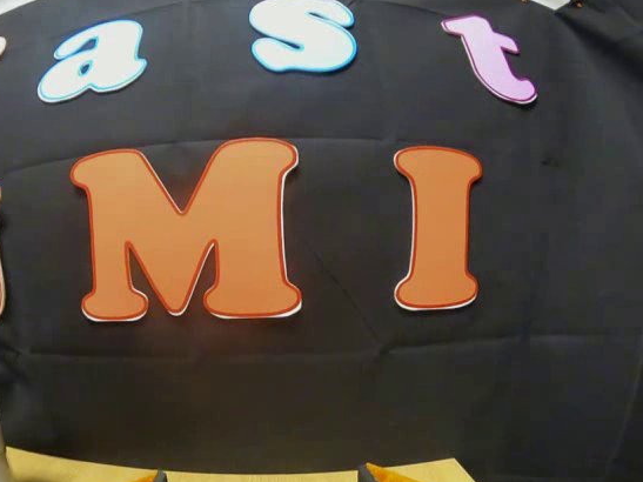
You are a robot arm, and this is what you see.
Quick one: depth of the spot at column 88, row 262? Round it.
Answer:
46 centimetres
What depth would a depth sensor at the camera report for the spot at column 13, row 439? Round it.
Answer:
42 centimetres
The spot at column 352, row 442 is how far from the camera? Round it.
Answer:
52 centimetres
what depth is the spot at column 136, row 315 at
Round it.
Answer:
46 centimetres
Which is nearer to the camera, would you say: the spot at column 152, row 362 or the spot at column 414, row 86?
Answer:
the spot at column 152, row 362
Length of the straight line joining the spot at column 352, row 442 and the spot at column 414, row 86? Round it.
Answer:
64 centimetres
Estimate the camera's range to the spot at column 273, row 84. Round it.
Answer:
50 centimetres
